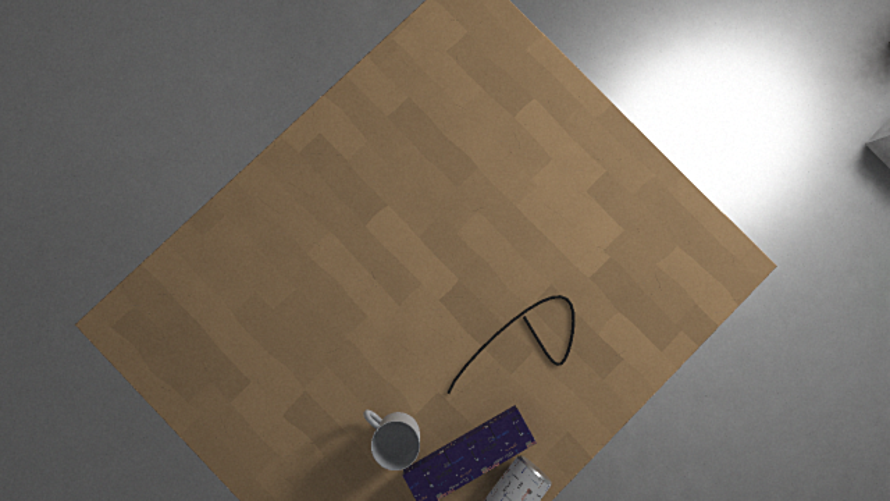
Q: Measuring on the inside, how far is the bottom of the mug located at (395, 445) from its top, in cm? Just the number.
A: 7.6
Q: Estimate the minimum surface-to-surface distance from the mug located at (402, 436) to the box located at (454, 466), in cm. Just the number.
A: 1.8
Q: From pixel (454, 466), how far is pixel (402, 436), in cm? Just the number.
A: 10.9
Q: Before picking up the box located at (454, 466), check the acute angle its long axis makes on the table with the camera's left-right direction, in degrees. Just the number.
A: 29
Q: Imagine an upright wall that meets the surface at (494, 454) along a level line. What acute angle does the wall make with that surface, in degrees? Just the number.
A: 90
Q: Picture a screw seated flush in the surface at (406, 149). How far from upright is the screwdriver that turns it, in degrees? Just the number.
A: 0
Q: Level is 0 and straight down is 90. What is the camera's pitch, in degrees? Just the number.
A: 85
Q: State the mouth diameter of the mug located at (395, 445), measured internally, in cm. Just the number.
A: 8.0
